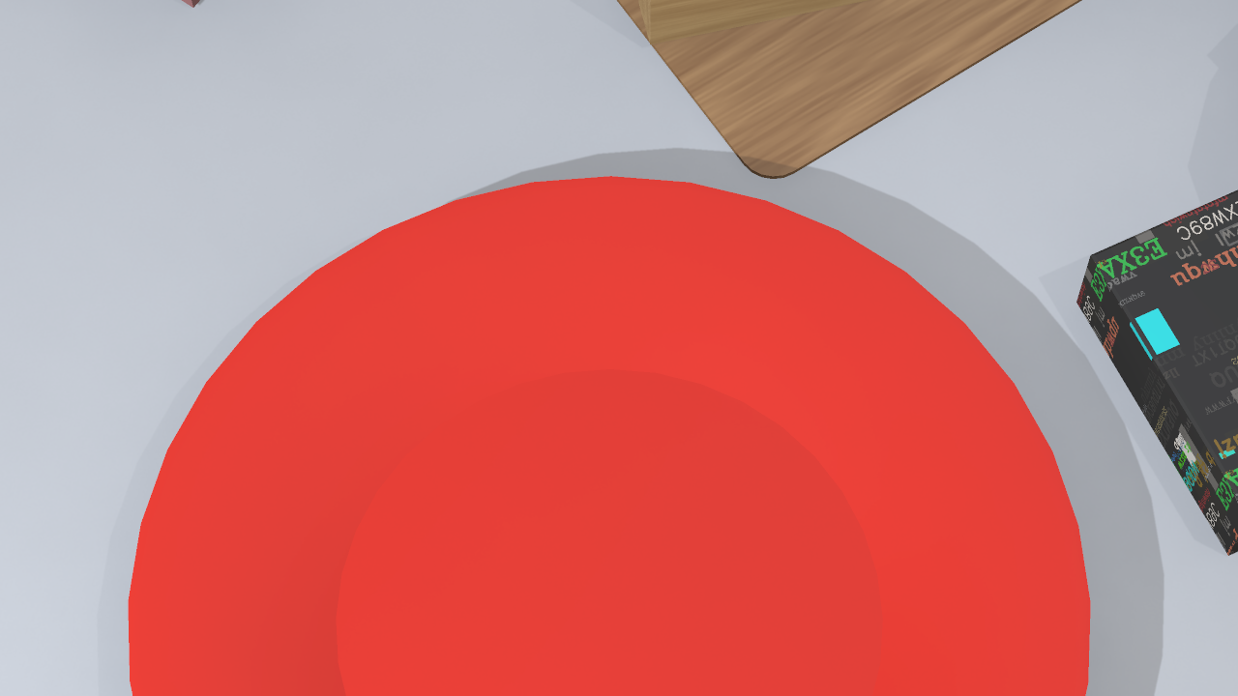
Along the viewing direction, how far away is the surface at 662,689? Its depth is about 81.9 centimetres.
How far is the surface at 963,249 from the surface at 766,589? Roughly 11.6 centimetres.
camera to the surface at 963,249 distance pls The depth is 87.6 centimetres.
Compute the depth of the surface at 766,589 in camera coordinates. Depth: 83.1 centimetres.
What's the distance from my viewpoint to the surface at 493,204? Approximately 86.5 centimetres.
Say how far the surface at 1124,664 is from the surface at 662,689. About 12.1 centimetres.
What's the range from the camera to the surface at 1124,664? 82.6 centimetres, roughly.
